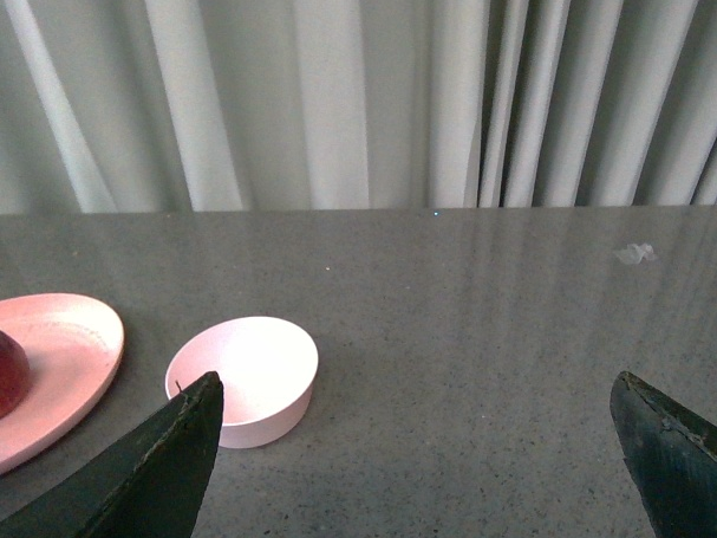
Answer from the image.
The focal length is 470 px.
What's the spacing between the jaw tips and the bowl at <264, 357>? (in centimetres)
It's 36.6 centimetres.

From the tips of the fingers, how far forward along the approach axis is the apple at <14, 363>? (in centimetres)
Around 23.0 centimetres to go.

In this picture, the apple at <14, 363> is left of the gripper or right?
For the apple at <14, 363>, it's left.

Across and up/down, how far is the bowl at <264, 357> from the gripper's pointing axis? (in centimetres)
It's 11.7 centimetres left and 21.6 centimetres down in the gripper's frame.

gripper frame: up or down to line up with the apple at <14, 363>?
It's down.

